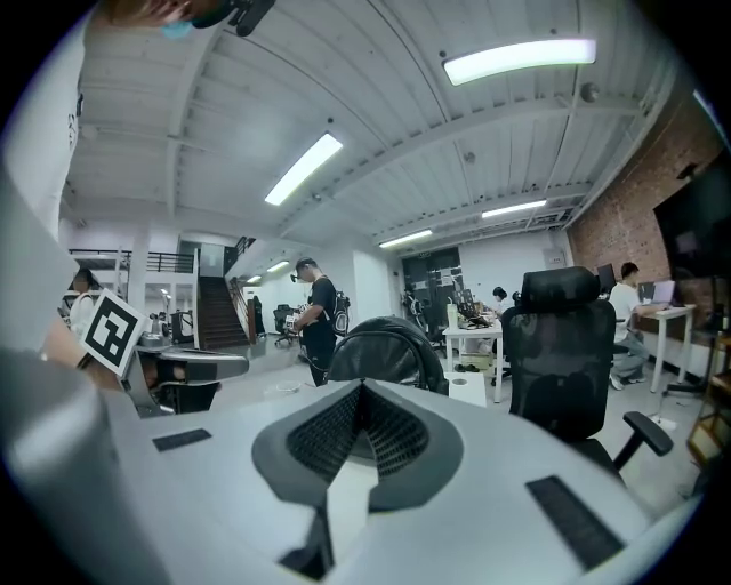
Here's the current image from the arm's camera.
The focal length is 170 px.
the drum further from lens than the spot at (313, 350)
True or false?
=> This photo doesn't show any drum.
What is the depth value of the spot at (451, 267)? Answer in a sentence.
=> That's 441 cm.
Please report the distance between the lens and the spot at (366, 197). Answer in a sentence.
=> It's roughly 267 cm from the lens.
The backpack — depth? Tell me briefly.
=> Depth: 36 cm.
